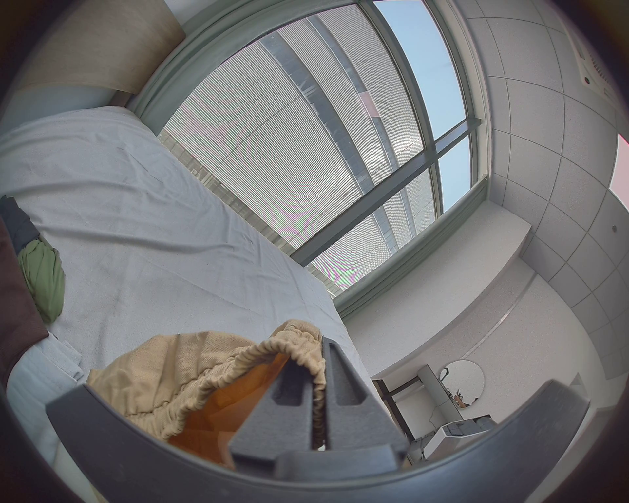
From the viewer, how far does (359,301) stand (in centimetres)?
189.0

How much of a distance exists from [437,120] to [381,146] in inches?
30.34

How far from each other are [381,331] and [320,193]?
5.262 ft

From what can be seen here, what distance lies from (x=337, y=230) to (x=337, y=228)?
25mm

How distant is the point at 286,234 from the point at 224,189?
0.586 meters

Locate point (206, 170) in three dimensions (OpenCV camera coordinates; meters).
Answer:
(-0.671, -0.513, 0.890)

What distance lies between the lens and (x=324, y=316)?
107.1cm

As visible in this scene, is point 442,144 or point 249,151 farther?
point 442,144

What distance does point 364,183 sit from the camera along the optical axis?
1.359 metres

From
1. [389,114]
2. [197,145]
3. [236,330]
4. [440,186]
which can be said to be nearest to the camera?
[236,330]

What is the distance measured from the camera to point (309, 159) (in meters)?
1.094

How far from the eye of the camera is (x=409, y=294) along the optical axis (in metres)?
1.804

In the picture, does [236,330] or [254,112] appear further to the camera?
[254,112]

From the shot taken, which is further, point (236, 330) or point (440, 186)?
point (440, 186)

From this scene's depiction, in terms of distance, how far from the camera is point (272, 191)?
1.134m

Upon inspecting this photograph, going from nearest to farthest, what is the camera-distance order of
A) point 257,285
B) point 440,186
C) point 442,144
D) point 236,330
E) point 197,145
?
point 236,330 < point 257,285 < point 197,145 < point 442,144 < point 440,186

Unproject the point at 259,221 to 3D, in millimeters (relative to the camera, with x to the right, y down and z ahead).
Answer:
(-404, -229, 1230)

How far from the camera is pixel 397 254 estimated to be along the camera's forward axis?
1744 mm

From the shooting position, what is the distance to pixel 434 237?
1723mm

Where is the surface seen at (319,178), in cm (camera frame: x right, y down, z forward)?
(4.0, -54.6, 120.2)

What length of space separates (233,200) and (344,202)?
0.875m

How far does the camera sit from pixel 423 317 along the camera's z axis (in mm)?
1576

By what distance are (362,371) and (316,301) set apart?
552mm
